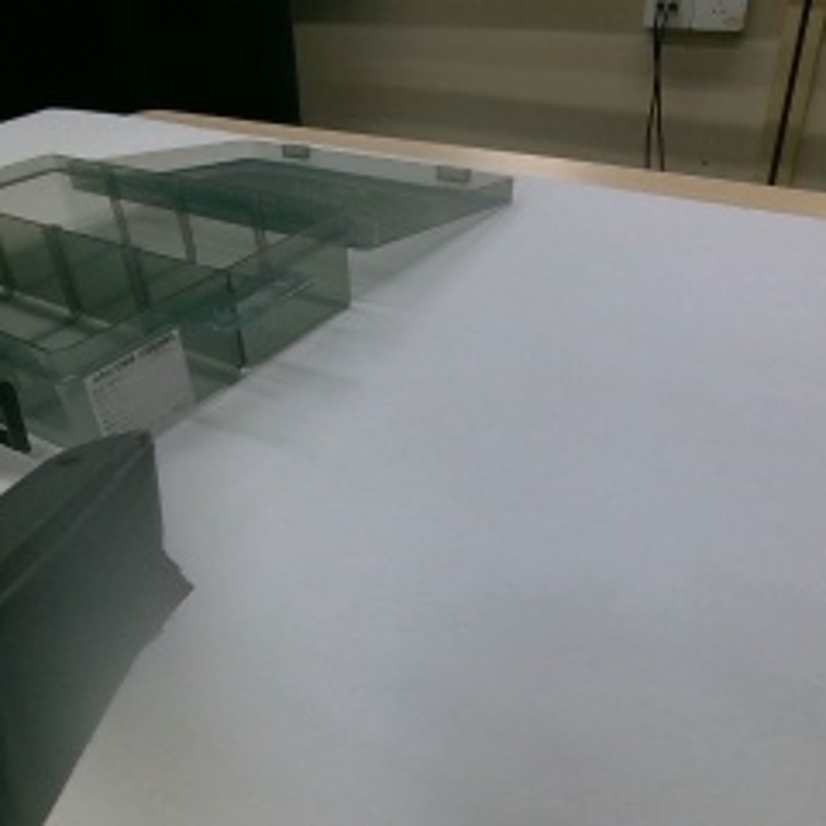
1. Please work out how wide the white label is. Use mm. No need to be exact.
33 millimeters
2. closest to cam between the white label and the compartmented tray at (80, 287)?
the white label
